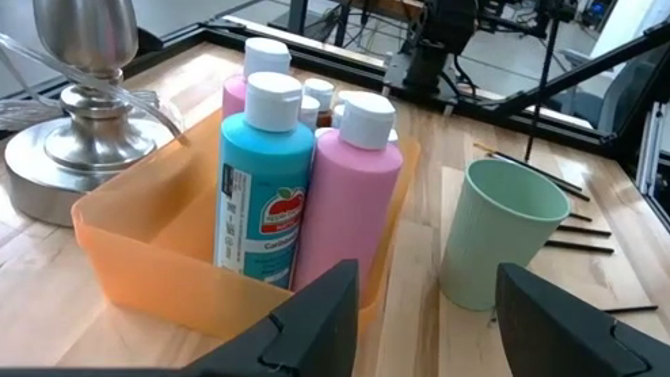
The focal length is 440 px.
Is the pink bottle at column 356, row 183 aligned with the gripper's pointing axis to within 2 inches? True or false?
Answer:
true
Keeping the gripper fixed, which way in the image must the teal bottle at column 265, row 189 be moved to line up with it: left or right?
Answer:
right
